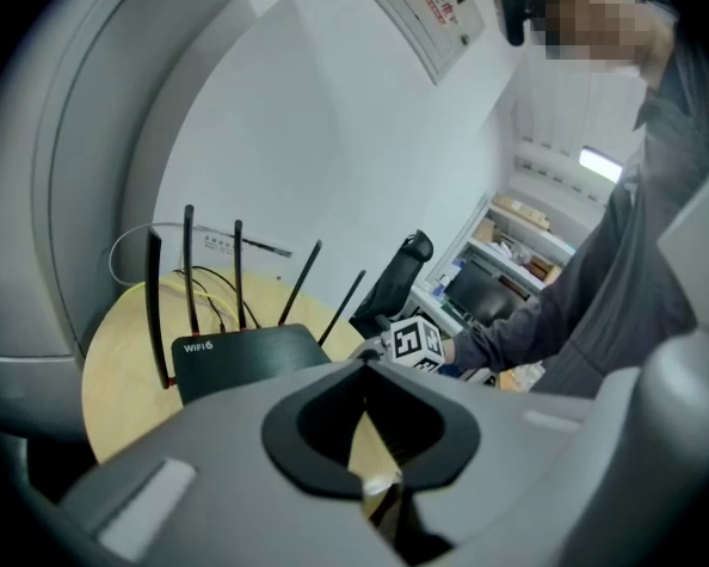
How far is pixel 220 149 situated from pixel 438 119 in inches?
28.69

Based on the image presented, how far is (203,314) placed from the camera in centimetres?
29.0

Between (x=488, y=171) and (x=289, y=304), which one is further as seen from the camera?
(x=488, y=171)

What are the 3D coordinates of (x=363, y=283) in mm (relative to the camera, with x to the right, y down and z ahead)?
(43, 0, 872)

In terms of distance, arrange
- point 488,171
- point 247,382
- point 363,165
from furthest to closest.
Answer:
point 488,171
point 363,165
point 247,382

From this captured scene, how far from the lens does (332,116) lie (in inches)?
14.24

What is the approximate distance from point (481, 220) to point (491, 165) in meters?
0.54

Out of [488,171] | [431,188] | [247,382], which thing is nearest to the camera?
[247,382]

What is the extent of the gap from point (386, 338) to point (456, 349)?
13.6 cm

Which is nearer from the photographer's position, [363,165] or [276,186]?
[276,186]

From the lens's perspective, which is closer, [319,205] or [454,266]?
[319,205]

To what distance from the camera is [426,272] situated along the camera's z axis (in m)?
1.72

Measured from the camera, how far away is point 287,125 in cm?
33.1

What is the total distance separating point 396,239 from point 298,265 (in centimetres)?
45.5

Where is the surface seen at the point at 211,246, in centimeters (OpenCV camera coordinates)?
(-38.0, -9.6, 40.5)

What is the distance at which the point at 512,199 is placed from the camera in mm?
1236

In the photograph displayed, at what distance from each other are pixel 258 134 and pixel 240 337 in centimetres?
43.3

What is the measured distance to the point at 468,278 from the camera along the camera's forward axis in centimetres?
143.6

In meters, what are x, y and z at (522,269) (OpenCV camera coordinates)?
(1.519, -0.121, 1.269)

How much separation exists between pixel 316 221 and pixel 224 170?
29.4 centimetres

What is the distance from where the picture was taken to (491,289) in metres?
1.35

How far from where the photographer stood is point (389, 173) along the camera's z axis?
562mm

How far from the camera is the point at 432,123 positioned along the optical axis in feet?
1.64
